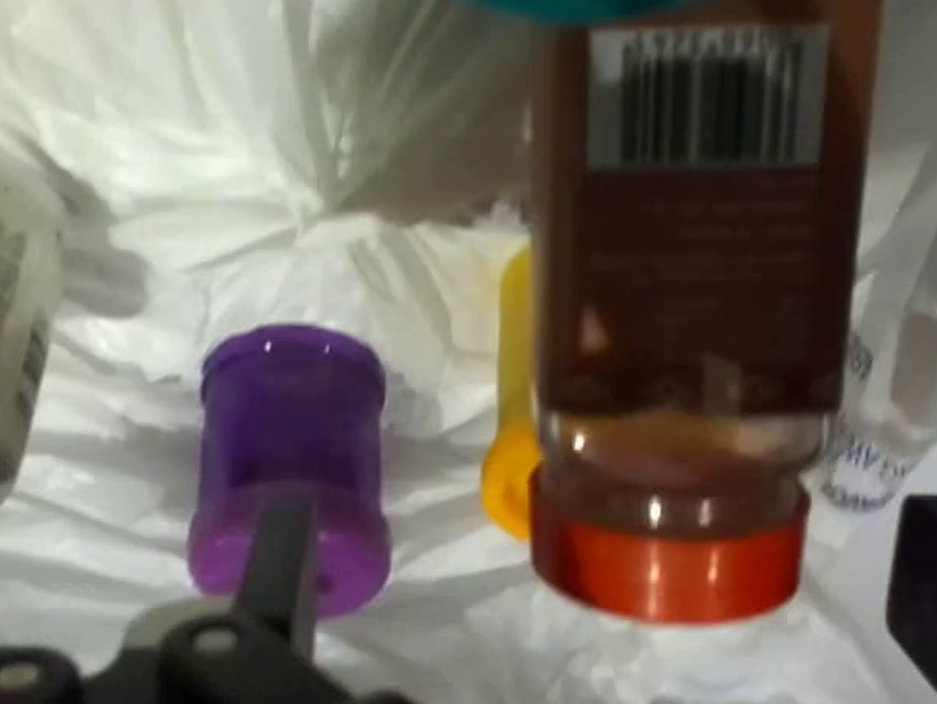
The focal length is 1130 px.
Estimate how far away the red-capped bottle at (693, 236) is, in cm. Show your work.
Physical size ≈ 4.4 cm
Edges: (533, 220), (856, 253)
Size in pixels = √((856 - 533)² + (253 - 220)²) = 325 px
Depth = focal length · physical size / size in pixels = 1130 · 4.4 / 325 = 15.3 cm
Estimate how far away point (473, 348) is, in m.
0.262
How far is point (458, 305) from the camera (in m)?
0.250
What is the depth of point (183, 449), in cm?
29.0
